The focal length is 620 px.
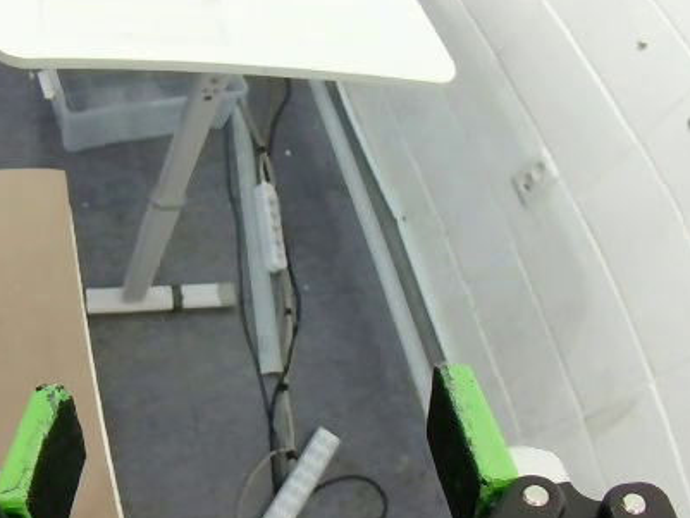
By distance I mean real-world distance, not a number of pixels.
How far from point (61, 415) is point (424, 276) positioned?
161.4 cm

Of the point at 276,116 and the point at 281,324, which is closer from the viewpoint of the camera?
the point at 281,324

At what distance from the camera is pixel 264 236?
160.3 centimetres

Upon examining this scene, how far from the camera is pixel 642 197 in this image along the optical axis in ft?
3.609

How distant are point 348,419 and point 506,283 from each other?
0.502m

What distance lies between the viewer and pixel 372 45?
762 mm

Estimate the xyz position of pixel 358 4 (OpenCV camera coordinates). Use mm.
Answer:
(25, -344, 801)

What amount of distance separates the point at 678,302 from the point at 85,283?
128.6 centimetres

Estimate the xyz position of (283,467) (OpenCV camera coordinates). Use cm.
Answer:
(-13.4, 47.6, 137.1)

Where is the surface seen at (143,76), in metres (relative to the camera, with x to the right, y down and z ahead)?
(-0.567, -0.525, 1.672)

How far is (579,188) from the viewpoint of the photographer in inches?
48.52

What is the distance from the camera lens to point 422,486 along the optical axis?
1.494 m

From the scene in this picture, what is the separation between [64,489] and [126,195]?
1533mm

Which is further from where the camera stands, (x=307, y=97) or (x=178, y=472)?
(x=307, y=97)

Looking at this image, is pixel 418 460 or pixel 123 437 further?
pixel 418 460

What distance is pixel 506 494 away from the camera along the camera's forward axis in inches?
3.94

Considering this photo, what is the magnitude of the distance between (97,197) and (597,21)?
4.101 feet

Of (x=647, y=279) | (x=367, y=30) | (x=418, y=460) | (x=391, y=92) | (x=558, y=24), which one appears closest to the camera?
(x=367, y=30)

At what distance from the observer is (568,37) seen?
119.8cm

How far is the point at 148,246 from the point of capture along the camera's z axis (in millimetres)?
1162

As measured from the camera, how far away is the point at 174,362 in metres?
1.401

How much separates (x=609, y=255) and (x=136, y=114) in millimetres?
1184

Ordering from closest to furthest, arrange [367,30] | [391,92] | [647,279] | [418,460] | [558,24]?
1. [367,30]
2. [647,279]
3. [558,24]
4. [418,460]
5. [391,92]
